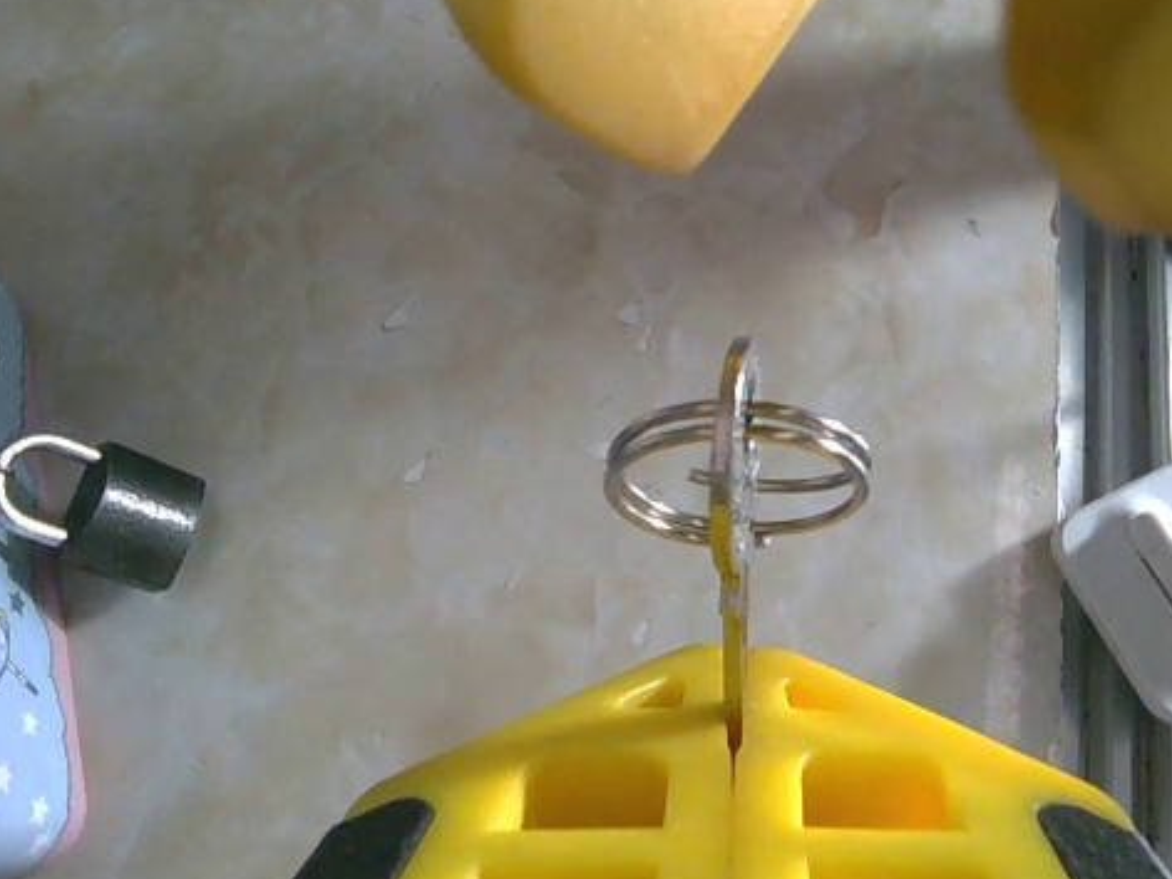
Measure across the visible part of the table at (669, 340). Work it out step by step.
Physical span: about 32.2 cm
Opposite edges: (31, 340), (1051, 340)
Span in the image = 1051 - 31 = 1020 px
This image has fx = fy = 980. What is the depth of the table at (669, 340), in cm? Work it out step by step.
Depth = focal length * physical span / span in the image = 980 * 32.2 / 1020 = 30.9 cm
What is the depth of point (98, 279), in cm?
30.1
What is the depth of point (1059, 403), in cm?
32.1
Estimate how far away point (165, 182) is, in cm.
31.9
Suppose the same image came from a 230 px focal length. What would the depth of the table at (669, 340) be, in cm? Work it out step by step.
Depth = focal length * physical span / span in the image = 230 * 32.2 / 1020 = 7.3 cm
